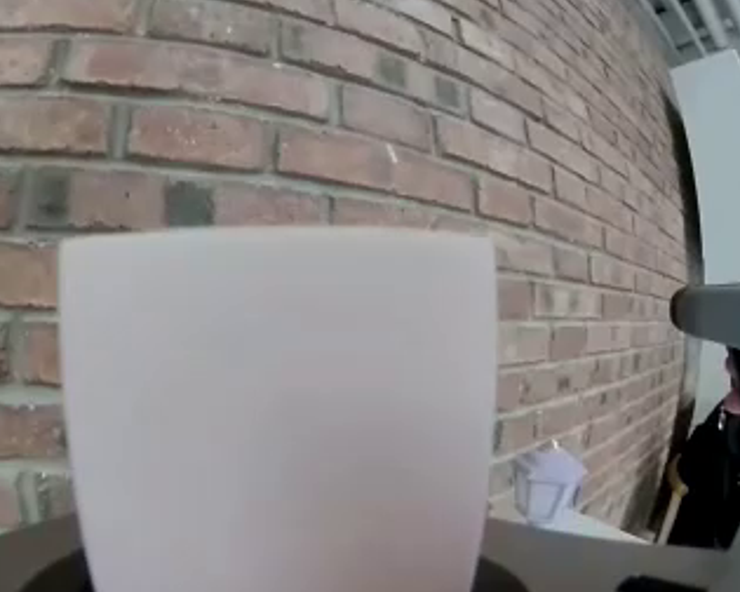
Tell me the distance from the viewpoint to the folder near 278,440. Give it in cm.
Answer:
4.6 centimeters
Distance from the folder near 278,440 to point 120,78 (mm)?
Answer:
310 millimeters
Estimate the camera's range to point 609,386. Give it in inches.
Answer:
25.8 inches
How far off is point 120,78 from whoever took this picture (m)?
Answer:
0.210 meters
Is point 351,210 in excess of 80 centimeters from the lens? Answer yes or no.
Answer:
no
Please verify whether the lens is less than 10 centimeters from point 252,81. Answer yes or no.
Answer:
no
